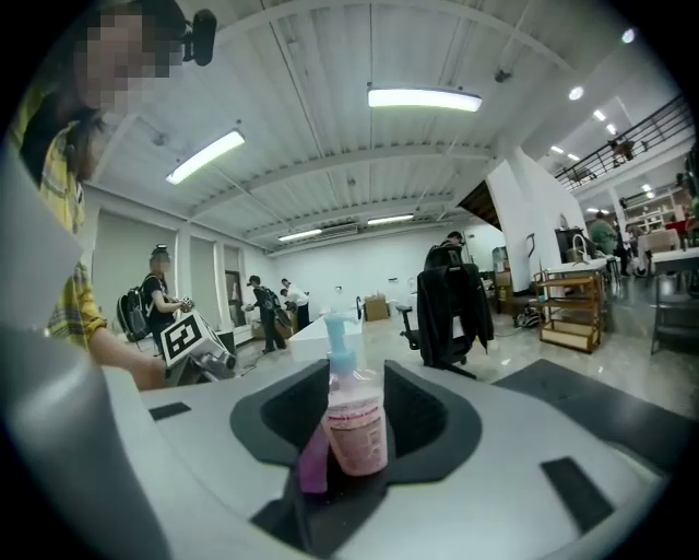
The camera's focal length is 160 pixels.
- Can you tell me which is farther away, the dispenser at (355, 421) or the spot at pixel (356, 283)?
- It would be the spot at pixel (356, 283).
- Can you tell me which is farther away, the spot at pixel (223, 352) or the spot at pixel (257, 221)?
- It would be the spot at pixel (257, 221).
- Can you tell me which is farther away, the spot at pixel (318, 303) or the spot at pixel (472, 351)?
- It would be the spot at pixel (318, 303).
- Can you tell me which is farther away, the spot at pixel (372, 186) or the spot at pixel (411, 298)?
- It would be the spot at pixel (411, 298).
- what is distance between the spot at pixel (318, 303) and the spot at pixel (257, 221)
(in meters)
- It comes to 2.79 metres.
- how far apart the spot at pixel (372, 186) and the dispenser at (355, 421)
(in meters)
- Somewhere around 3.67 metres.
